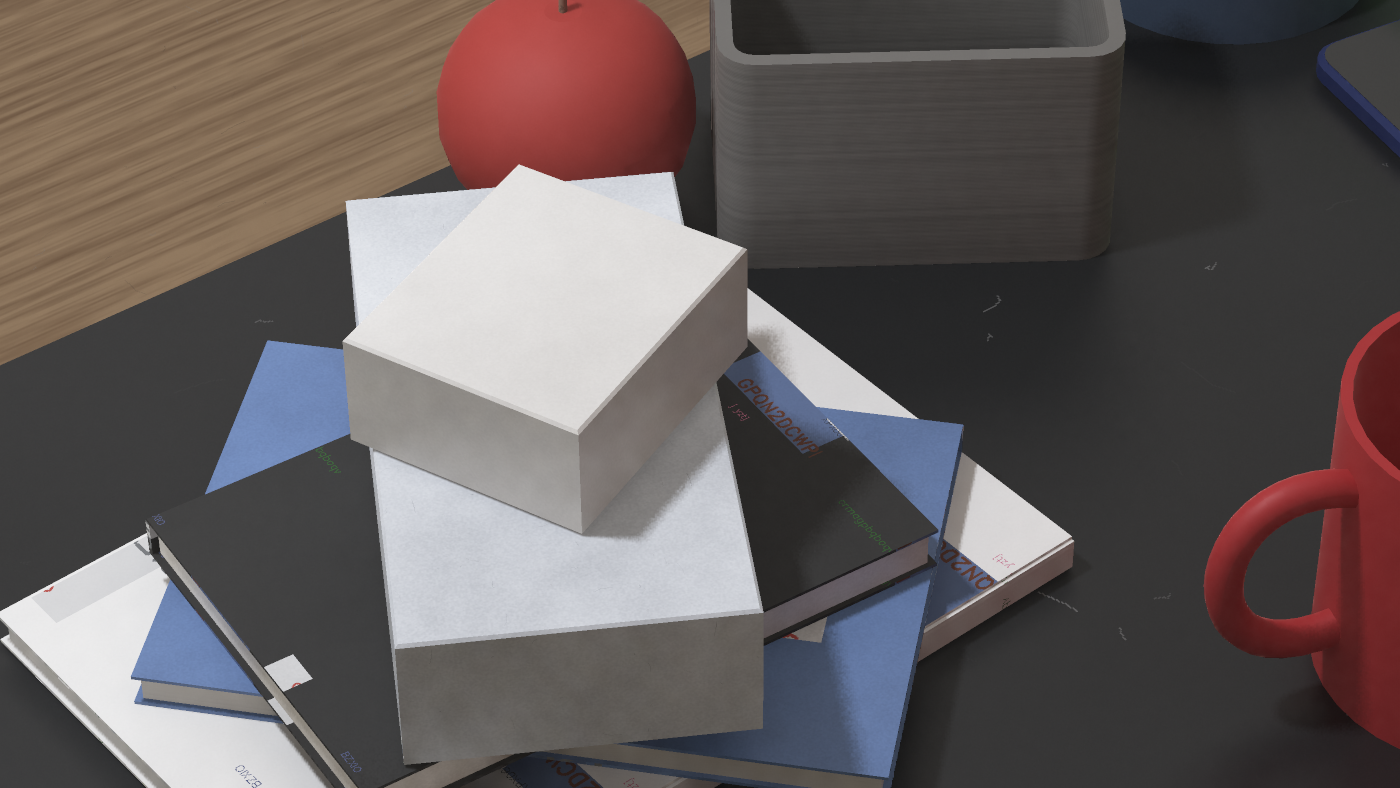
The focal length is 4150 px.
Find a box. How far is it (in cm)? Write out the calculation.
Pixel: (547, 346)
Opposite edges: (400, 283), (695, 404)
Span in pixels = √((695 − 400)² + (404 − 283)²) = 319 px
Actual span ≈ 8.0 cm
Distance = focal length × actual span ÷ span in pixels = 4150 × 8.0 ÷ 319 = 104.1 cm
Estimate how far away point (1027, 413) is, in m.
1.16
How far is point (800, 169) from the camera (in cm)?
118.4
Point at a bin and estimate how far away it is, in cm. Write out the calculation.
Pixel: (915, 129)
Opposite edges: (712, 134), (1117, 134)
Span in pixels = 1117 − 712 = 405 px
Actual span ≈ 11.5 cm
Distance = focal length × actual span ÷ span in pixels = 4150 × 11.5 ÷ 405 = 117.8 cm
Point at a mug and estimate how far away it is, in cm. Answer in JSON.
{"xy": [1348, 551], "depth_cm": 104.4}
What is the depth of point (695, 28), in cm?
280.8
